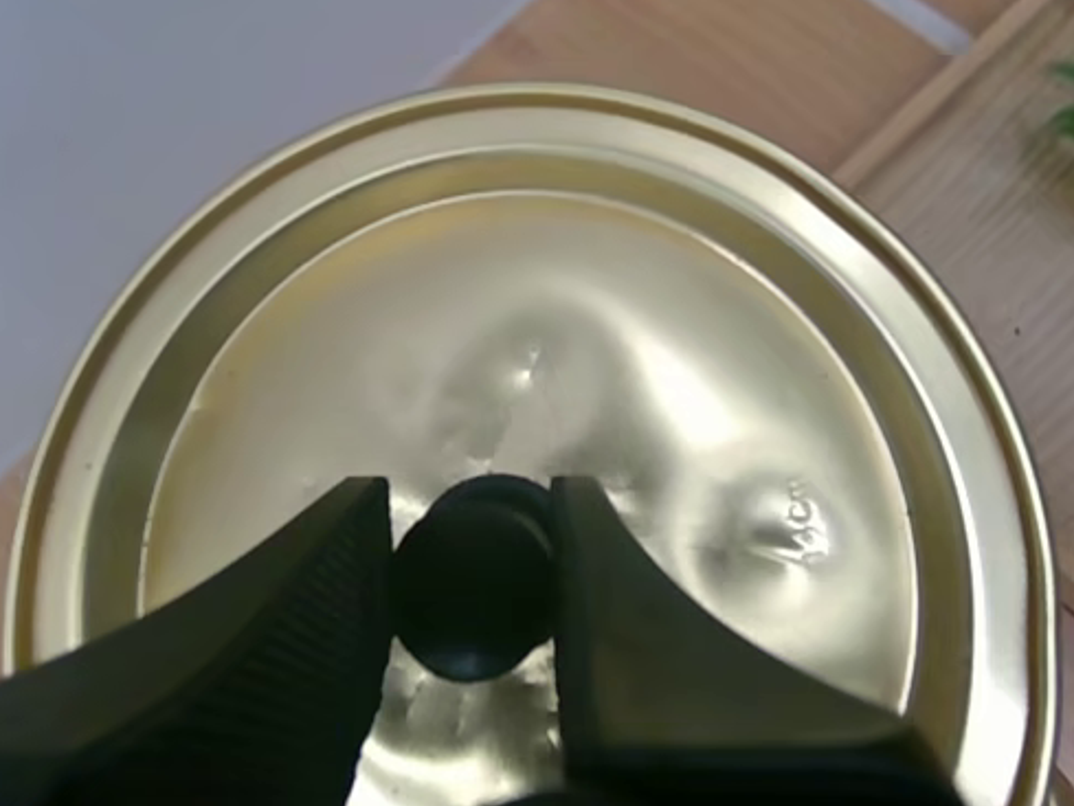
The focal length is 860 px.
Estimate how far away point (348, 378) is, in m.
0.15
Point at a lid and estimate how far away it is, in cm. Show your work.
Location: (534, 280)
Edge pixels: (91, 343), (1036, 495)
Apparent span = √((1036 − 91)² + (495 − 343)²) = 957 px
Physical span ≈ 15.4 cm
Distance = focal length × physical span / apparent span = 860 × 15.4 / 957 = 13.8 cm
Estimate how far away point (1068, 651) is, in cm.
25.8
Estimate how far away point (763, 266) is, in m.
0.14
